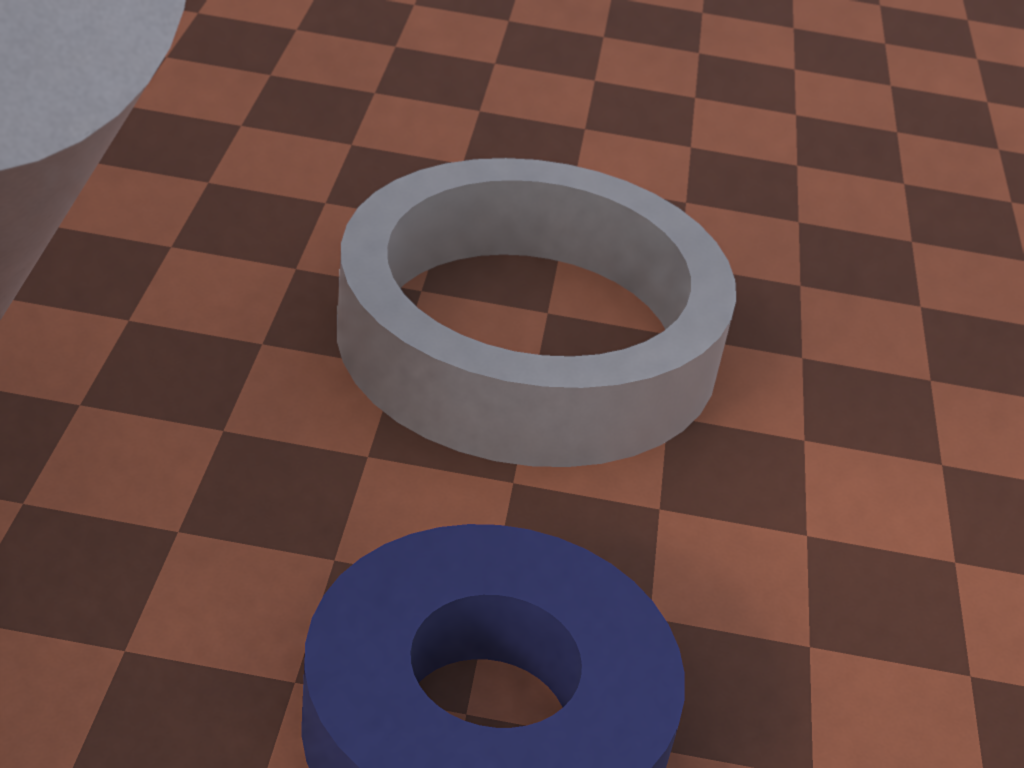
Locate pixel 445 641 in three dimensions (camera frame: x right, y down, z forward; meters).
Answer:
(-0.013, 0.051, 0.297)

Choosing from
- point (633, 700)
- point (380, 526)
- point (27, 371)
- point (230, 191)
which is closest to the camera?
point (633, 700)

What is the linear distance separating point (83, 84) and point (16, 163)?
13 mm

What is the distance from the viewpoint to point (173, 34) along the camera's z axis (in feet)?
0.616

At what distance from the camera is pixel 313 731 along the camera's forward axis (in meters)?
0.271

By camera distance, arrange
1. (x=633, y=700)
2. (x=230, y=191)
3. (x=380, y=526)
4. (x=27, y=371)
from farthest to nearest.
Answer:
(x=230, y=191)
(x=27, y=371)
(x=380, y=526)
(x=633, y=700)

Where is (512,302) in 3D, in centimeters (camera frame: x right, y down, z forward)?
(0.0, -2.2, 40.2)

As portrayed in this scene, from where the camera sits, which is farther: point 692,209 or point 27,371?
point 692,209

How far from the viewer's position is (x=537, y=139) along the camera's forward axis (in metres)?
0.471

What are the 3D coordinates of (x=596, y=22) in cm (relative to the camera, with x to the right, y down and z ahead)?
(3.0, -12.9, 54.1)

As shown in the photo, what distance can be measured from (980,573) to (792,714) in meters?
0.067

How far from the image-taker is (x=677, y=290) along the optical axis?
15.35 inches

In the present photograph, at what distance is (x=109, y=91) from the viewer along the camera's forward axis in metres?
0.182

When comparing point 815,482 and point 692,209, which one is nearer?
point 815,482

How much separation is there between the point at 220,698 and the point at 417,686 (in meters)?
0.042

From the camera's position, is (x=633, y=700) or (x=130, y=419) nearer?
(x=633, y=700)

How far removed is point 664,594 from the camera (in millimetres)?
325

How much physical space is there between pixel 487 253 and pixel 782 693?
160mm

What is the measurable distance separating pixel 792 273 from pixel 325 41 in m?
0.182

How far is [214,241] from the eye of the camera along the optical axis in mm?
407

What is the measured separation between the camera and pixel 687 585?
328mm

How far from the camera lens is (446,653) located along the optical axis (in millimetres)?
300

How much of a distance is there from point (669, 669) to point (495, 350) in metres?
0.093
